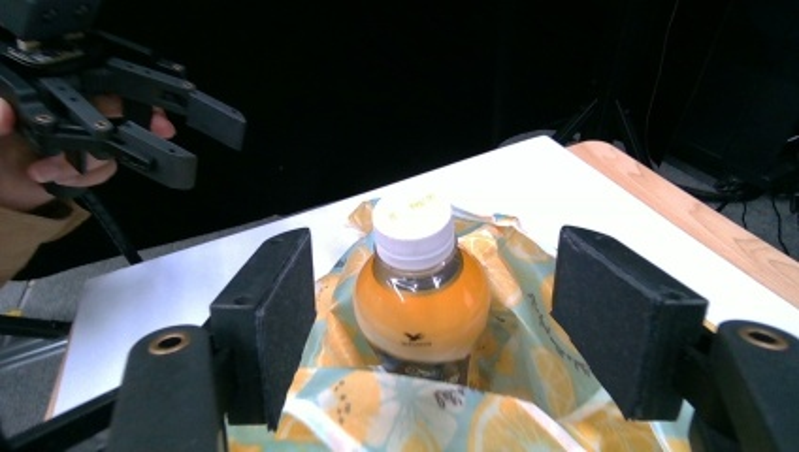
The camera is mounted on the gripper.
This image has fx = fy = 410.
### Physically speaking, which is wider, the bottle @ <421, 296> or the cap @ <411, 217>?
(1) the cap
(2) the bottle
(2)

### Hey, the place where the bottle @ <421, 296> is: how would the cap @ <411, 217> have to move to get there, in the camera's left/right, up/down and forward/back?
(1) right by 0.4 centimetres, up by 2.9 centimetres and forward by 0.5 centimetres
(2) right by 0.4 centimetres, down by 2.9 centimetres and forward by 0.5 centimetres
(2)

